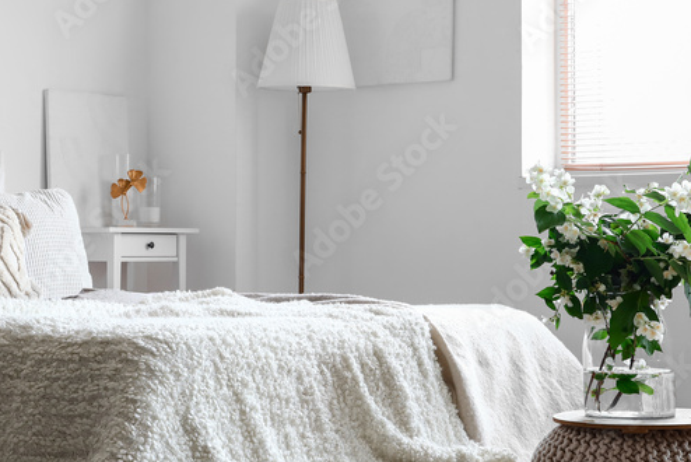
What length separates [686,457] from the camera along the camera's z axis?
277 centimetres

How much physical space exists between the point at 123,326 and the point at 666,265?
1167 millimetres

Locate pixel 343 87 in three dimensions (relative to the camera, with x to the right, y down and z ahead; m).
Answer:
(-0.01, -0.56, 4.99)

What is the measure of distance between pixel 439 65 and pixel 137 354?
2.94 m

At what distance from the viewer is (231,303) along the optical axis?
314 centimetres

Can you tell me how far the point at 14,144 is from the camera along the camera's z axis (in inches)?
186

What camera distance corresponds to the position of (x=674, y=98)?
4.69 m

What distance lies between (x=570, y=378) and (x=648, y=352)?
0.58m

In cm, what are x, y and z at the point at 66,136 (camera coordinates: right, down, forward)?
(-108, -37, 490)

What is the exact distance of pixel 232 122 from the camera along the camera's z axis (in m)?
5.10

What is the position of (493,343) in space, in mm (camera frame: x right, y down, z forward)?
(368, 283, 3263)

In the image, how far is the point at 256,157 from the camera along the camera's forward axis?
5.21 metres

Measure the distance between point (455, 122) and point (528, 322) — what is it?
164cm

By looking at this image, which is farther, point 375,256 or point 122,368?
point 375,256

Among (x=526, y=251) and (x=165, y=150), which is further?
(x=165, y=150)

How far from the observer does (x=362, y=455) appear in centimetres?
277

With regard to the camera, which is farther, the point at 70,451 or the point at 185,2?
the point at 185,2

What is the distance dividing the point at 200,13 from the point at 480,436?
8.92 ft

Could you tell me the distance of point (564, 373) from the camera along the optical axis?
3450mm

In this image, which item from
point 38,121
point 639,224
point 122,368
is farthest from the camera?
point 38,121

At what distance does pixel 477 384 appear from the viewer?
3120 mm

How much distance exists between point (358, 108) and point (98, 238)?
1.21 meters

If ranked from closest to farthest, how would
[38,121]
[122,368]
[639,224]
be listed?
[122,368] → [639,224] → [38,121]
